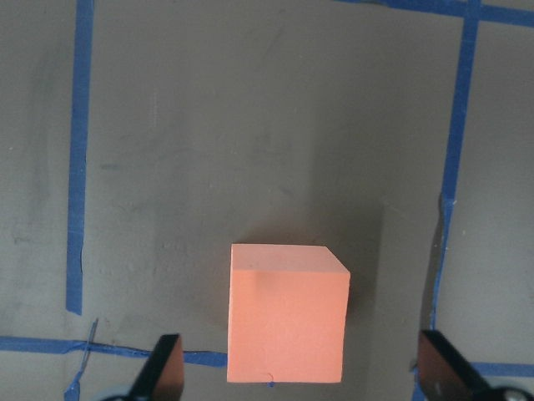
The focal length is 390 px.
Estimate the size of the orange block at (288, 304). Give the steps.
Actual span ~ 7.7 cm
Edges: (286, 381), (290, 245)
Span in pixels = sqrt((290 - 286)**2 + (381 - 245)**2) = 136 px
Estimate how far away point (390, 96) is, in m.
0.243
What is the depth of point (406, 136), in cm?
24.7
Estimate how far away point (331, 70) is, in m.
0.239
